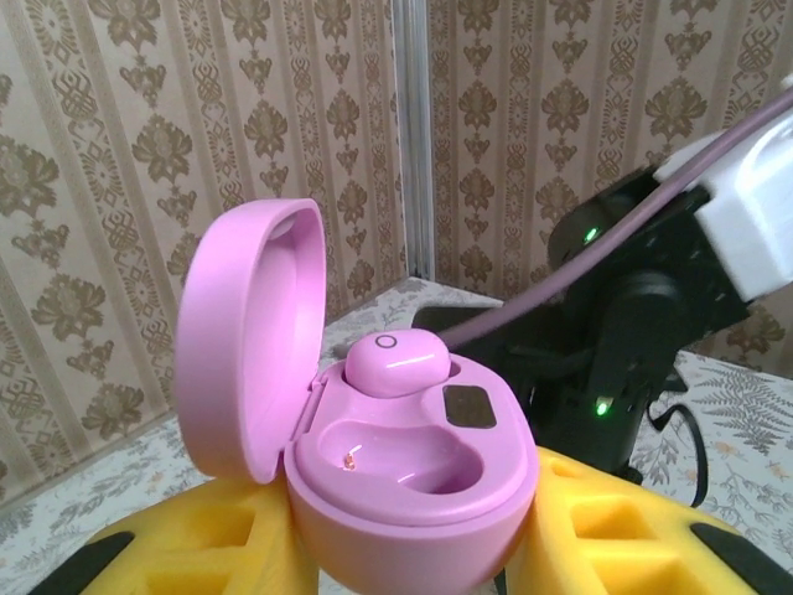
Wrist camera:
Length of the pink earbud (longest side)?
1) 35 mm
2) 20 mm

2

Could you estimate how far the pink charging case is from the camera?
1) 10 mm
2) 78 mm
3) 19 mm
4) 39 mm

2

Estimate the distance between the camera and the pink earbud.
1) 89 mm
2) 44 mm

1

